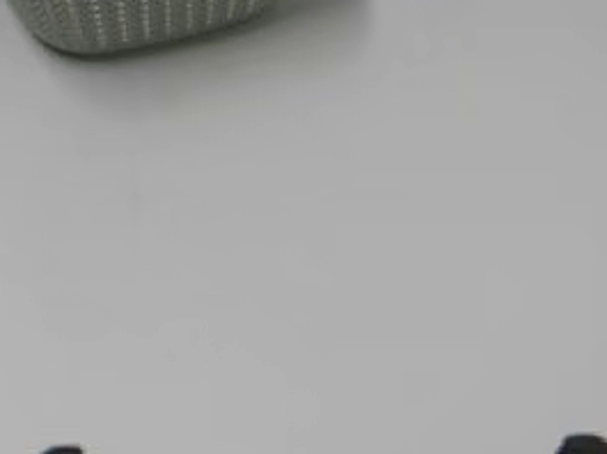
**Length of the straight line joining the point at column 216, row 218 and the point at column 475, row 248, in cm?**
Around 10.2 centimeters.

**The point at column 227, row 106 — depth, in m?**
0.487 meters or so.

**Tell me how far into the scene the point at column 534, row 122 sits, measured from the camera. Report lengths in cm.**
About 48.0 centimeters.

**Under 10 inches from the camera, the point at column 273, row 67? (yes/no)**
no

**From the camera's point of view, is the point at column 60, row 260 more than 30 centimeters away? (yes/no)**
yes

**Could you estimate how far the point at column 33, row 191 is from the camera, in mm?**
454 millimeters, roughly.

